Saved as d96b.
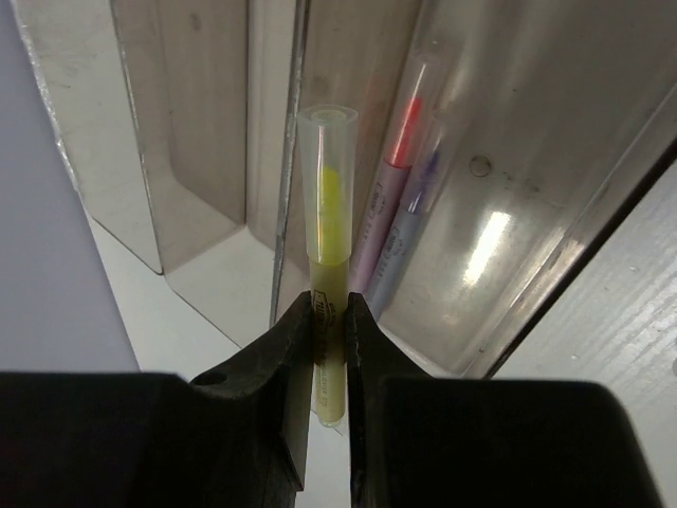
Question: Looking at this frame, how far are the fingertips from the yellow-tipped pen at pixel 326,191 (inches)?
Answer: 2.2 inches.

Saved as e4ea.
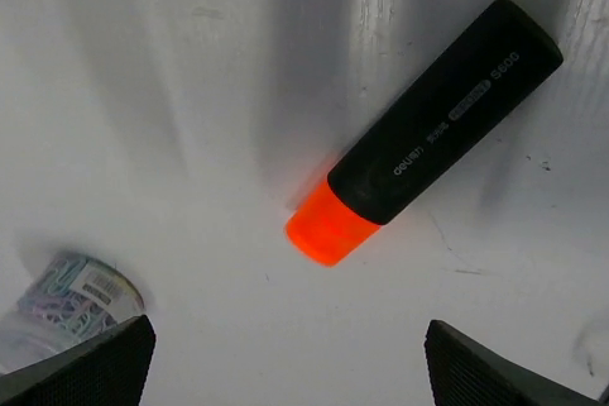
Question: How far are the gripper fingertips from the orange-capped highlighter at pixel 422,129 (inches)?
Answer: The fingertips are 2.8 inches from the orange-capped highlighter at pixel 422,129.

